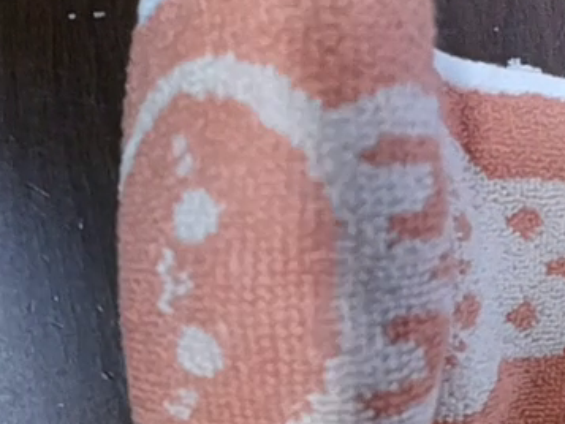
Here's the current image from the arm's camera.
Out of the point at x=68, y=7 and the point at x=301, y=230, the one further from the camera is the point at x=68, y=7.
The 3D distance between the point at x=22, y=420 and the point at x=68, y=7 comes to 3.4 inches.
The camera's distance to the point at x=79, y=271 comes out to 3.9 inches.
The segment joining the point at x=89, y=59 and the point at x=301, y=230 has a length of 2.9 inches.
